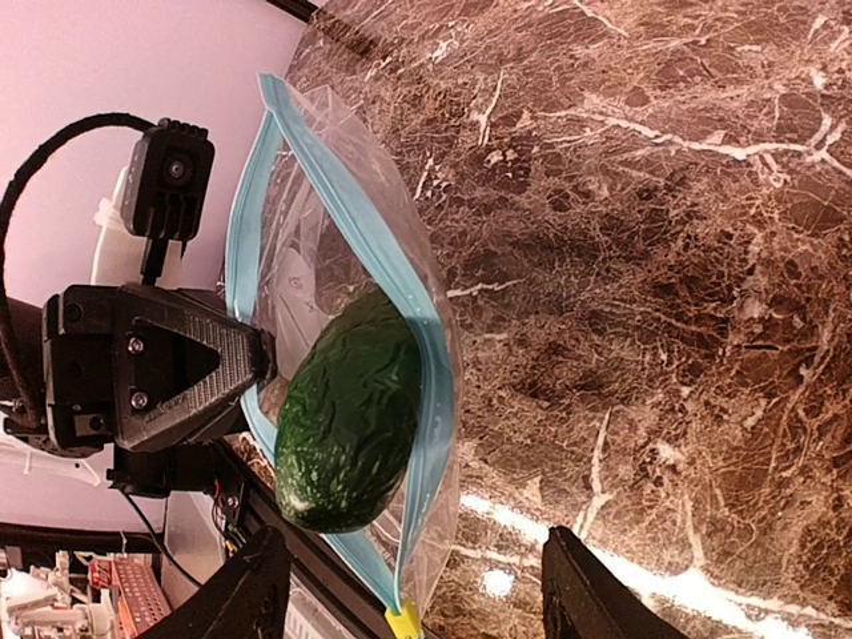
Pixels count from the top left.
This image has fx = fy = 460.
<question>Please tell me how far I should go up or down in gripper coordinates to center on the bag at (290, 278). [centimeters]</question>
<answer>3.8 cm up</answer>
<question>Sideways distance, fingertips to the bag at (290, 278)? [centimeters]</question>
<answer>4.0 cm to the left</answer>
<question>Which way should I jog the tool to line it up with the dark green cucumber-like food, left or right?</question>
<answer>left</answer>
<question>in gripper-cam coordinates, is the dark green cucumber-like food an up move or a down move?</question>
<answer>up</answer>
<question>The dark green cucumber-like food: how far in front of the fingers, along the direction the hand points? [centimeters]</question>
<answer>2.6 cm</answer>
